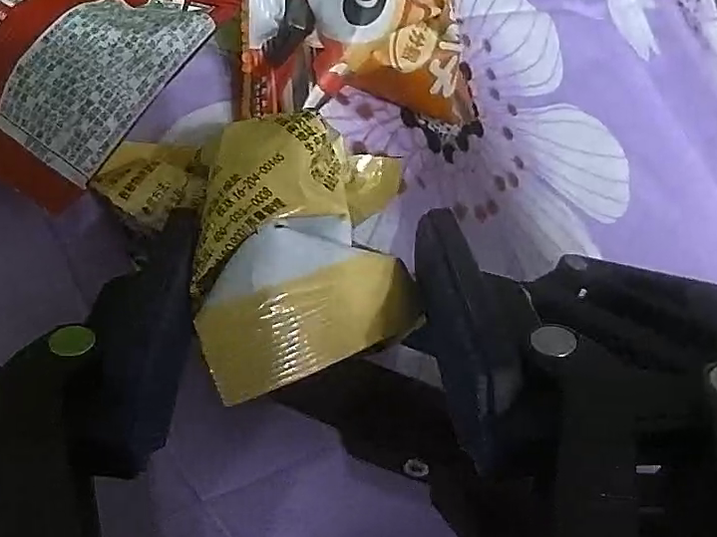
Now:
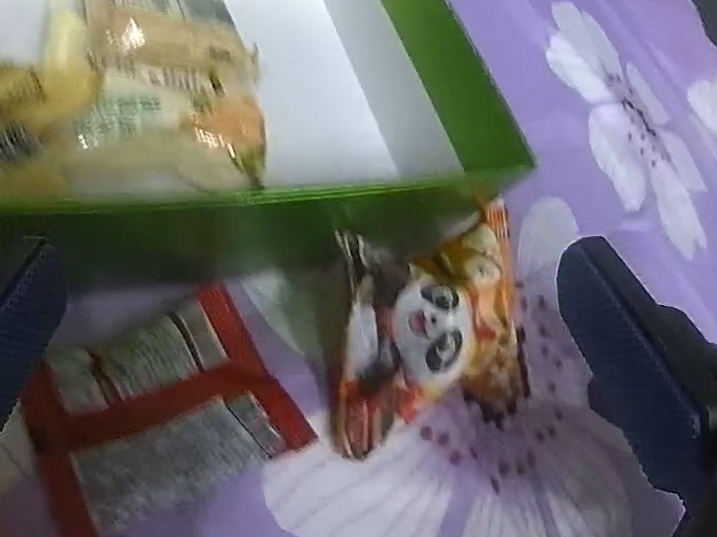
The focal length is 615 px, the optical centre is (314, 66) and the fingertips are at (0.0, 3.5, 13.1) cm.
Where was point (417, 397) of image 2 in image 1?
[336, 57]
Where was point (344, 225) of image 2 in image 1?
out of view
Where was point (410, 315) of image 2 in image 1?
out of view
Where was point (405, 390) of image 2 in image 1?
[320, 49]
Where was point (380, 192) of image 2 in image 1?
out of view
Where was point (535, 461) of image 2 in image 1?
[497, 208]
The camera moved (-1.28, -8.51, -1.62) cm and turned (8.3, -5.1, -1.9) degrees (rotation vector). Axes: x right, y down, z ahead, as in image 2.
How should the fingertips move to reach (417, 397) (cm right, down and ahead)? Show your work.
Same point in image 1: (336, 57)
Lens distortion: too large to triangulate
Estimated depth ~ 17.6 cm
Right of the camera ~ 3.3 cm
Down from the camera ~ 10.7 cm
From the fingertips = (right, down, depth) - fingertips = (3.3, 10.7, 17.6) - (0.0, 3.5, 13.1) = (3.3, 7.2, 4.5) cm
Between the fingers? no
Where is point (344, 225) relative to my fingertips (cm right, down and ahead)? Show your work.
Same point in image 1: out of view, so can't triangulate
Estimated depth ~ 19.3 cm
Right of the camera = (x - centre x) * depth / focal length = (344 - 314) * 19.3 / 615 = 0.9 cm
Down from the camera = (y - centre y) * depth / focal length = (225 - 66) * 19.3 / 615 = 5.0 cm
From the fingertips = (right, down, depth) - fingertips = (0.9, 5.0, 19.3) - (0.0, 3.5, 13.1) = (0.9, 1.5, 6.2) cm
Between the fingers? no
